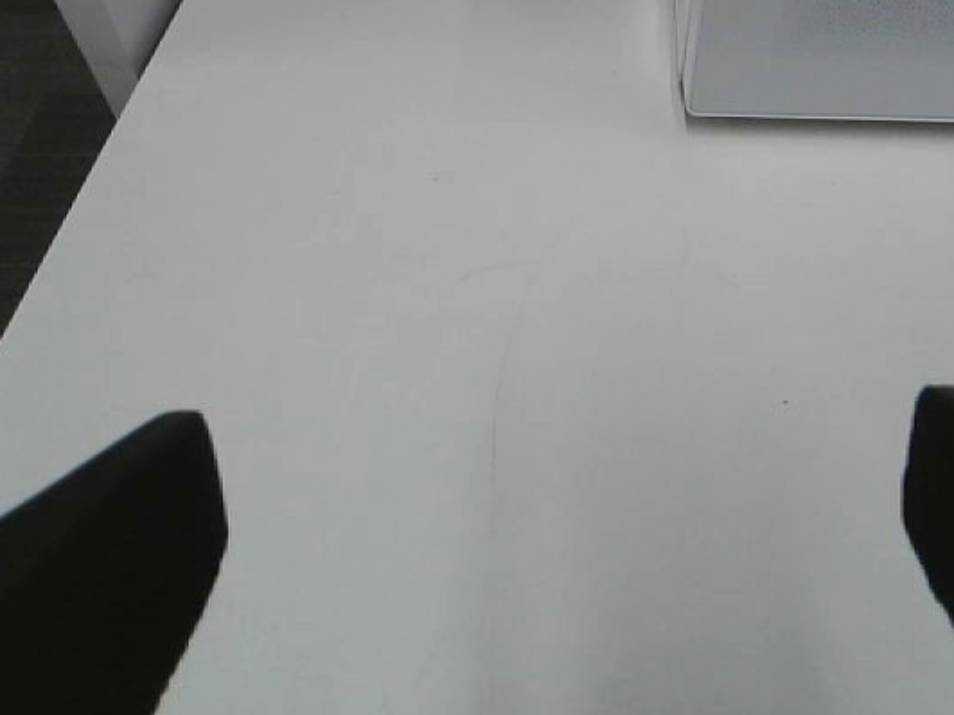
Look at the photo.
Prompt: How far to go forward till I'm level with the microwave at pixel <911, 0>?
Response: ~39.2 centimetres

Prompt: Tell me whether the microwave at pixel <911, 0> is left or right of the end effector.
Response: right

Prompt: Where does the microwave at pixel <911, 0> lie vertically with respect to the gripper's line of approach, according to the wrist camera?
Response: up: 4.0 centimetres

